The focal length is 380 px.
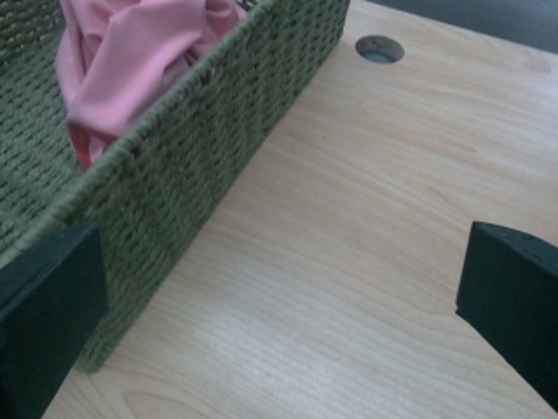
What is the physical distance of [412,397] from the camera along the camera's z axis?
213mm

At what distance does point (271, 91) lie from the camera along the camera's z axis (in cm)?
26.8

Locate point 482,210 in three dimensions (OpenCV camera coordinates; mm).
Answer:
(147, 1, 288)

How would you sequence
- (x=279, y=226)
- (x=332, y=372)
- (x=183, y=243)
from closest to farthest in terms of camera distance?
(x=332, y=372) < (x=183, y=243) < (x=279, y=226)

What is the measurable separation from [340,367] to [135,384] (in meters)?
0.115

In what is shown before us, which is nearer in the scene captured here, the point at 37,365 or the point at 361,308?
the point at 37,365

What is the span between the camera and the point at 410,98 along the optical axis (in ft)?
1.161

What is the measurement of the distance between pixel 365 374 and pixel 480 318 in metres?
0.148

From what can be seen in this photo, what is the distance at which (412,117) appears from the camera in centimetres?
33.9

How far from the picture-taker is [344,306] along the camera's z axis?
23.8 centimetres

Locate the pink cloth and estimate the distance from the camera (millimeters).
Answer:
(133, 60), 242 millimeters

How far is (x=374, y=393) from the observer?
0.697 feet

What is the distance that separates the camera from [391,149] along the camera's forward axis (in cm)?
31.6

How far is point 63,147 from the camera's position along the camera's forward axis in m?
0.284

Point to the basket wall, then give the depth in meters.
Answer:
(168, 191), 0.189 meters

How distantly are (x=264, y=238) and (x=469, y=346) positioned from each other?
14.0 centimetres

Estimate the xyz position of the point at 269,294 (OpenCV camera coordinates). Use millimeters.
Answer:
(-6, 53, 238)

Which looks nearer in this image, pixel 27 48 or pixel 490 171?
pixel 490 171

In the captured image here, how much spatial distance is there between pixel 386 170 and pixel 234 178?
11.9cm
